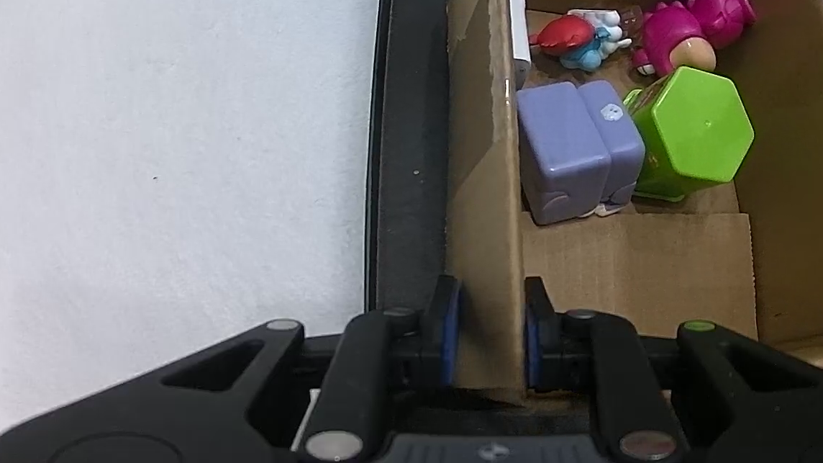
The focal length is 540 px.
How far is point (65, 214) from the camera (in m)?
0.192
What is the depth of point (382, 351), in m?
0.087
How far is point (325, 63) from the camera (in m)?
0.251
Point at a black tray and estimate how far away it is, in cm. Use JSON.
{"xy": [398, 280], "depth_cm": 21.6}
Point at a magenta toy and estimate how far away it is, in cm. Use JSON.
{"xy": [722, 11], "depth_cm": 23.9}
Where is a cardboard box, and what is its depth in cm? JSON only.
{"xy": [786, 254], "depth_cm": 21.9}
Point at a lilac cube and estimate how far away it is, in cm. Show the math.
Position in the image: (614, 124)
Edges: (603, 80), (628, 201)
Size in pixels = √((628 − 603)² + (201 − 80)²) = 124 px
Actual size ≈ 5.1 cm
Depth = focal length × actual size ÷ size in pixels = 540 × 5.1 ÷ 124 = 22.2 cm
